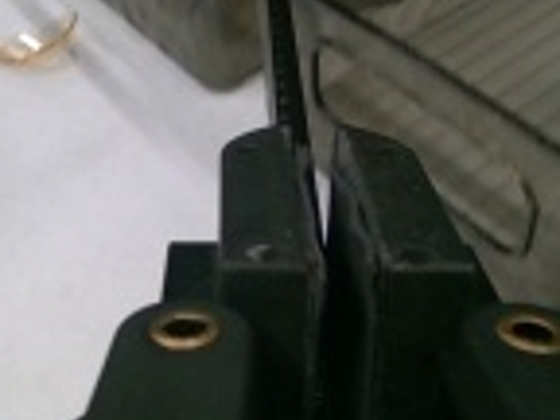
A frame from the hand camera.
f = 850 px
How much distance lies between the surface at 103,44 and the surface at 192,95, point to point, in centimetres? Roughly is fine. 5 centimetres
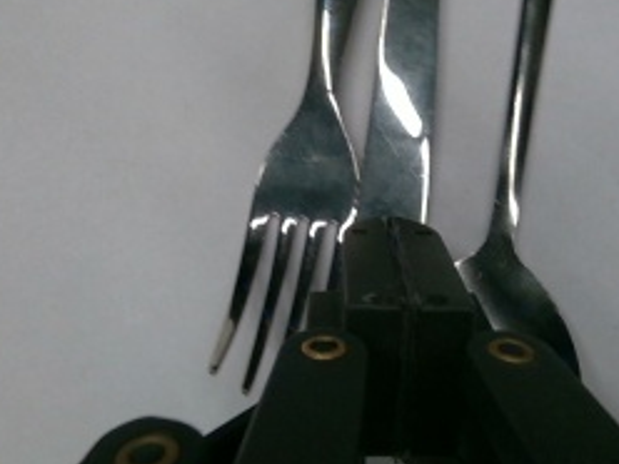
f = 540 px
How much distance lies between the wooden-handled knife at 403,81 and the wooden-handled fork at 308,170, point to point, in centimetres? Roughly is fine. 3 centimetres
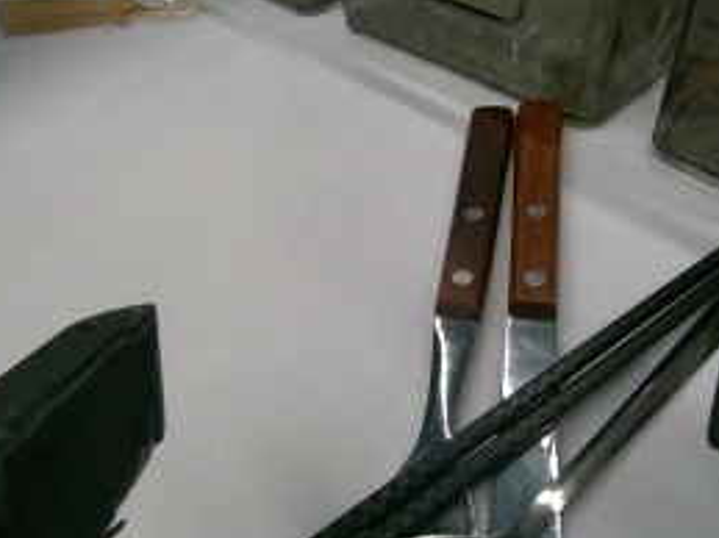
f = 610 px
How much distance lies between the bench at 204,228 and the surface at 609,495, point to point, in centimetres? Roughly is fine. 15 centimetres
